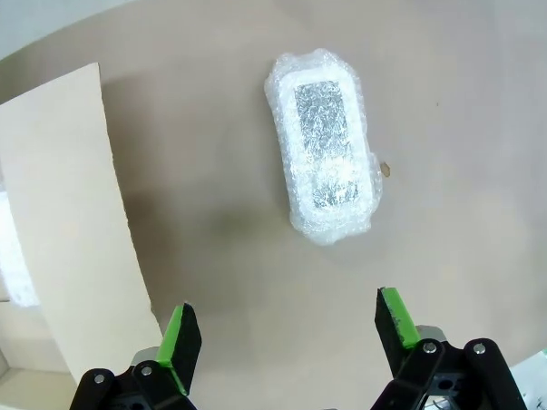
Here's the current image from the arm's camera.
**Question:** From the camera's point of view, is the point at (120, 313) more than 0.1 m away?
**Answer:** yes

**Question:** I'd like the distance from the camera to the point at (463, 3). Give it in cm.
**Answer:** 30.3 cm.

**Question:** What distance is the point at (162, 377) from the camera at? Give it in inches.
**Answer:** The depth is 3.5 in.

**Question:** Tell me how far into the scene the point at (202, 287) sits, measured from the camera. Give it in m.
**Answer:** The depth is 0.352 m.

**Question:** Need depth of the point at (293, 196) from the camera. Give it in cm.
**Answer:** Estimated at 29.7 cm.

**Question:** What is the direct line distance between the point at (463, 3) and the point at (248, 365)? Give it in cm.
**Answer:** Around 52.7 cm.

